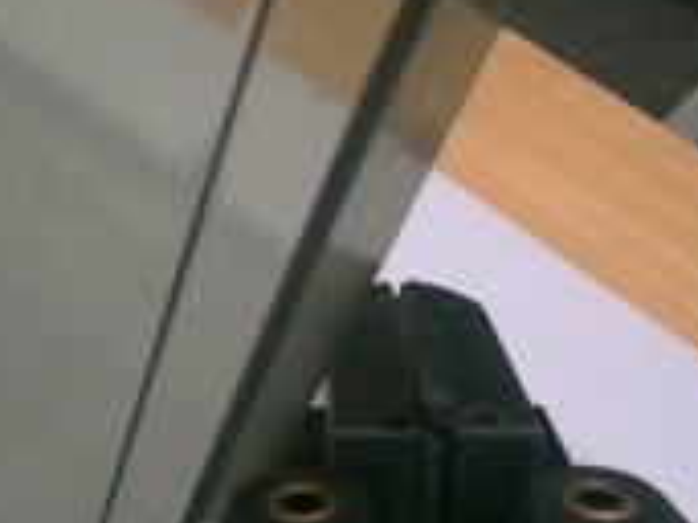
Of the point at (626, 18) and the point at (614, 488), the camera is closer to the point at (614, 488).
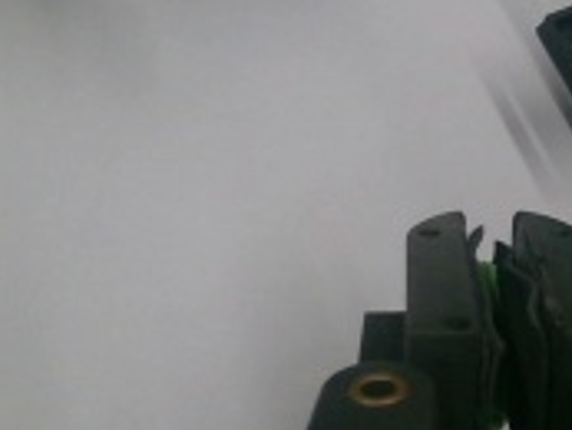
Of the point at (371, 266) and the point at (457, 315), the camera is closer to the point at (457, 315).
